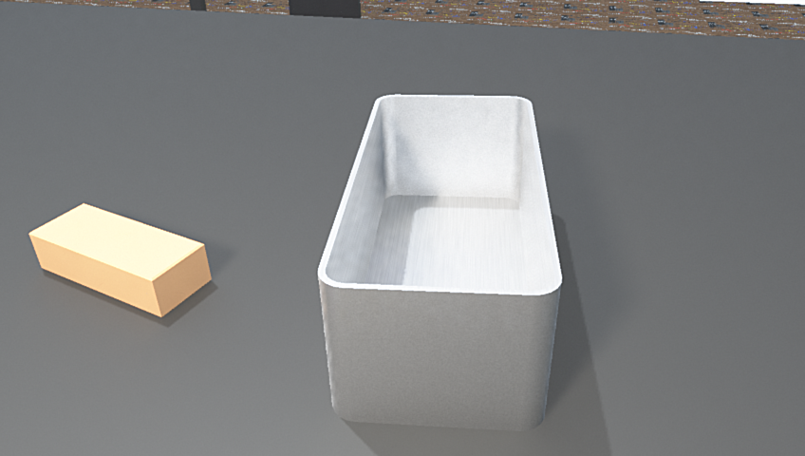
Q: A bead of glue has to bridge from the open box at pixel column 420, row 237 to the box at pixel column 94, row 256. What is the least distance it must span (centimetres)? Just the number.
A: 7.3
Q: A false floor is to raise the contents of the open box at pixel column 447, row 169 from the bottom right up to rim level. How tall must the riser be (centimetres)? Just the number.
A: 6.0
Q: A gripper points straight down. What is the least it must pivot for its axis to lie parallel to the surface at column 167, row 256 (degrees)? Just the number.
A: 90
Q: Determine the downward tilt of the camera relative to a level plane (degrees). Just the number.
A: 32
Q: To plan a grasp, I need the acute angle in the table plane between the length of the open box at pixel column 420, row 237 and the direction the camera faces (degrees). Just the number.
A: 6
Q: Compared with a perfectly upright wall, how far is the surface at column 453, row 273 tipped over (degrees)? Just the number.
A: 90
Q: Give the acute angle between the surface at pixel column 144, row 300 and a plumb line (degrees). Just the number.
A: 0
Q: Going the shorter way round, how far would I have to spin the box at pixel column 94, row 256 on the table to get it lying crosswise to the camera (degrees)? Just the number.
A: 29
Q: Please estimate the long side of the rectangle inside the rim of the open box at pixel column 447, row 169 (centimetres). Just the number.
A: 16.5
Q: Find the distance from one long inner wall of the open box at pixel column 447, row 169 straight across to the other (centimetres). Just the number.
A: 7.6
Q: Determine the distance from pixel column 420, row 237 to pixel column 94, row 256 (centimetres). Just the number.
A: 15.6
